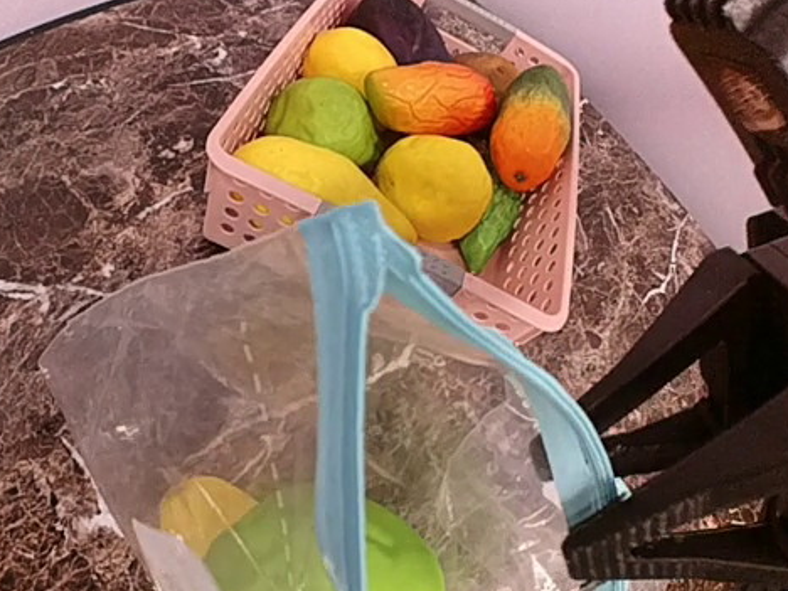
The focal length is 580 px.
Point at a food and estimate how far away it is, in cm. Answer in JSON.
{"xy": [436, 179], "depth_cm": 33.9}
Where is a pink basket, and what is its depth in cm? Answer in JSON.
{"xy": [241, 196], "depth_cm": 28.2}
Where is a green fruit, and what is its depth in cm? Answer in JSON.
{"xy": [324, 111], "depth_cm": 31.2}
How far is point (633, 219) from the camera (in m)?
0.511
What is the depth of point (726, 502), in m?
0.105
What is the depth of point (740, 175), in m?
0.530
